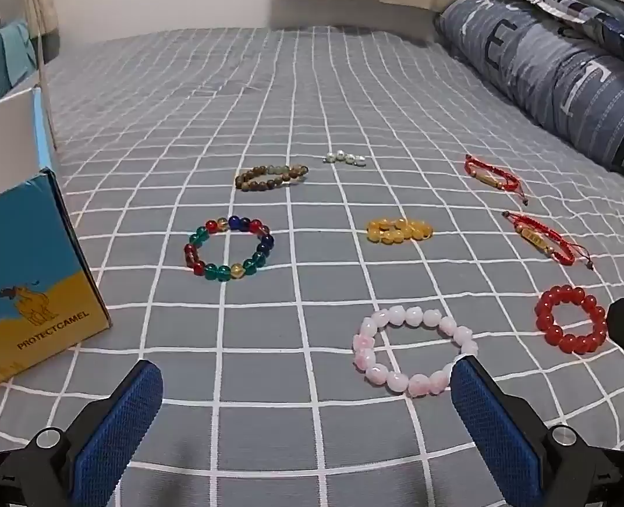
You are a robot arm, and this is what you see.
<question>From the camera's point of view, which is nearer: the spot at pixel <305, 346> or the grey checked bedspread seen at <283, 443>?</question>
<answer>The grey checked bedspread seen at <283, 443></answer>
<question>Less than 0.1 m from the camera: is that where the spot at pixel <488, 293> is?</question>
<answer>No</answer>
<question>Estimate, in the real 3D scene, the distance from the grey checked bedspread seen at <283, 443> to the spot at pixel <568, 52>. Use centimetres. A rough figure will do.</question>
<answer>Around 88 cm</answer>
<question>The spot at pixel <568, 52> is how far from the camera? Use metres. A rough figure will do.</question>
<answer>Around 0.54 m</answer>
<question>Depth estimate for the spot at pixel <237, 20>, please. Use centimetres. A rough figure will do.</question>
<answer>Around 103 cm</answer>
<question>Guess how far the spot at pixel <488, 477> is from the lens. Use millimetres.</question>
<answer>Around 138 mm</answer>
